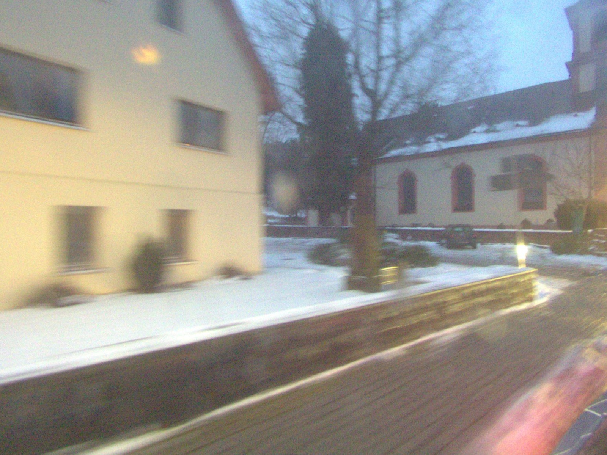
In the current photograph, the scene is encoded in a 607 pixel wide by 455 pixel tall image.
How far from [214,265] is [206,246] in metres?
0.56

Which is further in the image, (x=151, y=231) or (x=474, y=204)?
(x=474, y=204)

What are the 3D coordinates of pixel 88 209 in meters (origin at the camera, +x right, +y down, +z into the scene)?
(-4.48, -0.37, 7.75)

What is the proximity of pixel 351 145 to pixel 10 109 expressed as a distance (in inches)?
369

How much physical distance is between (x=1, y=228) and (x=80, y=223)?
4.61ft

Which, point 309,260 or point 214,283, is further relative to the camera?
point 309,260

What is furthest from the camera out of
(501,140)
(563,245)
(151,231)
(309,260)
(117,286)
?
(501,140)

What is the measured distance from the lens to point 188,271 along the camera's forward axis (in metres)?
9.27

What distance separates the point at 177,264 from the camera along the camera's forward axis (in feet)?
29.6

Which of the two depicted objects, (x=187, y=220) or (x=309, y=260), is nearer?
(x=187, y=220)

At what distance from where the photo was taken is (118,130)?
7.98 meters

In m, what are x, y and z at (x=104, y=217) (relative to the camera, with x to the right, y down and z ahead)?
(-4.15, -0.20, 7.76)

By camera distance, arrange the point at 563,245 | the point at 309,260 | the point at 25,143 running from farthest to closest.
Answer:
the point at 563,245 → the point at 309,260 → the point at 25,143

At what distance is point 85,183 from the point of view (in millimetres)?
7428

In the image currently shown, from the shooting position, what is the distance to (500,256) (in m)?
17.4

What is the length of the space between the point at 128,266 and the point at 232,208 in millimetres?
3229

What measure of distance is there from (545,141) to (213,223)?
1222 inches

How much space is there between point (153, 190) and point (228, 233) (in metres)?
2.40

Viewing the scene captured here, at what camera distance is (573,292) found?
804 cm

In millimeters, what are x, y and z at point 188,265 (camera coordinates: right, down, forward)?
(-2843, 905, 9241)

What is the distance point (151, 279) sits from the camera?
805cm

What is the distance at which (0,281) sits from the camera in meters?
6.39

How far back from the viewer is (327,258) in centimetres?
1324
